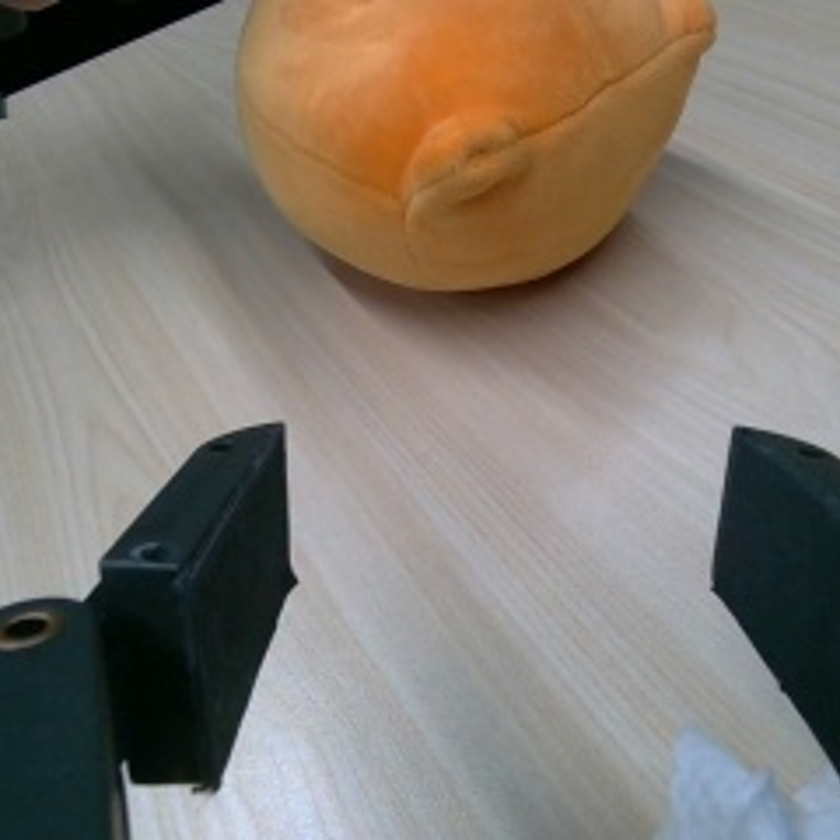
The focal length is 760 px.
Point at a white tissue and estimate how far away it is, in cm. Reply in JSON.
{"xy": [733, 806], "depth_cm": 14.1}
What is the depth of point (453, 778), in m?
0.16
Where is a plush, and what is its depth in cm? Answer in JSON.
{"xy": [460, 124], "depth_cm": 18.7}
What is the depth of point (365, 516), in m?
0.21
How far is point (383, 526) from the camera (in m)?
0.20
